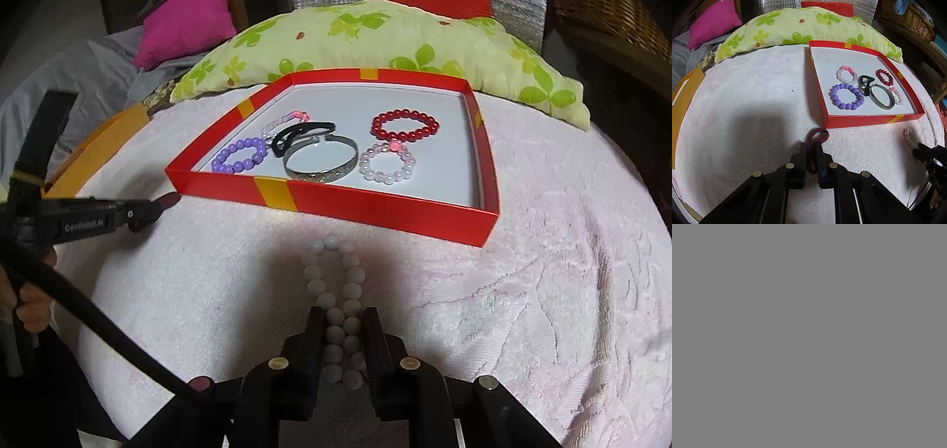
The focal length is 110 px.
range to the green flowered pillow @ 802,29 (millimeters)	257
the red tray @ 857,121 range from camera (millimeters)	129
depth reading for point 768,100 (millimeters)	163
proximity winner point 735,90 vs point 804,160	point 804,160
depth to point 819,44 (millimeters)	258
